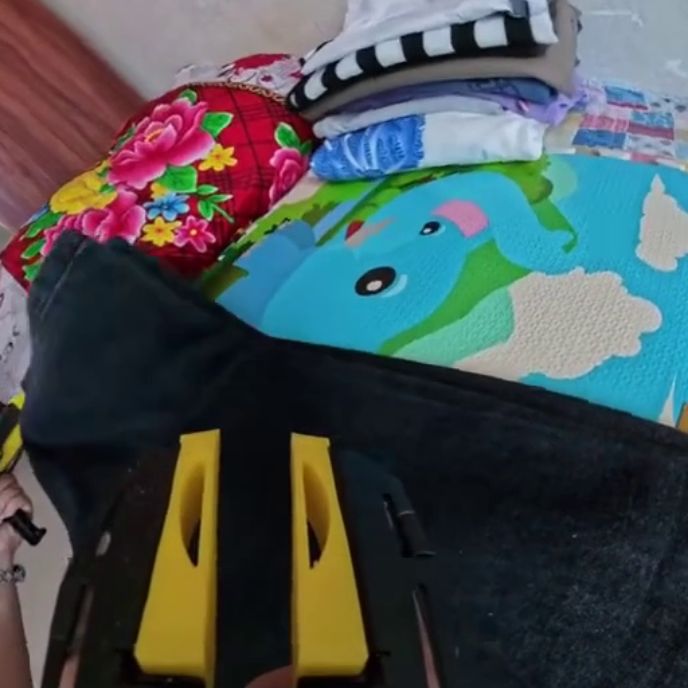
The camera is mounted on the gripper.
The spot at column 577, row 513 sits 176 mm from the camera.
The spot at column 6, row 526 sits 266 mm from the camera.
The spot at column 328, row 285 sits 478 mm from the camera.
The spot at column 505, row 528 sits 188 mm from the camera.
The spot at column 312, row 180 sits 802 mm from the camera.
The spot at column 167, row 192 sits 716 mm from the camera.
